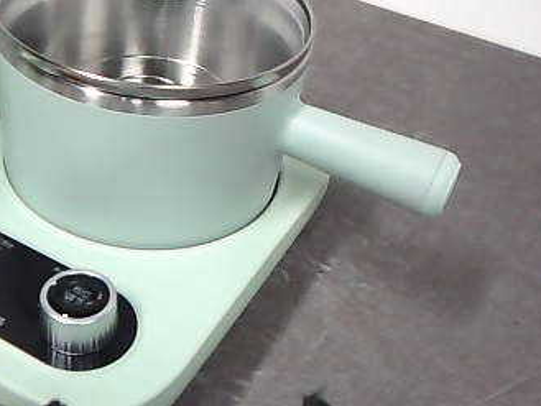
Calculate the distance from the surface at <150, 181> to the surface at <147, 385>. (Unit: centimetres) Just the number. 9.2
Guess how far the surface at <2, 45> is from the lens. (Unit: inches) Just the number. 12.8
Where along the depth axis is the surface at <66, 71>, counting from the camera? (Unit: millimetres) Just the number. 309
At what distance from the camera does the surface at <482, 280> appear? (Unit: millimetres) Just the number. 475
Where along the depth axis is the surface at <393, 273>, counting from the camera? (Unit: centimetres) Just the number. 46.5
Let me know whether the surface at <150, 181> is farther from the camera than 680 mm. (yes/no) No.
